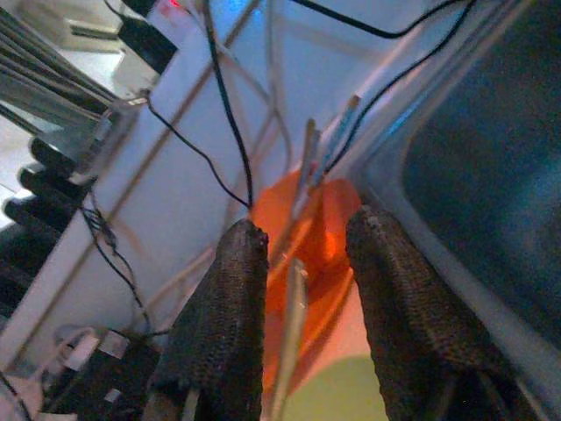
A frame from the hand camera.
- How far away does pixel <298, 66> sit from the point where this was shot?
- Roughly 41.0 cm
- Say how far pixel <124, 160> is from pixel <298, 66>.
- Roughly 24.1 cm
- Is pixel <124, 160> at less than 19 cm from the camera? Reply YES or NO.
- NO
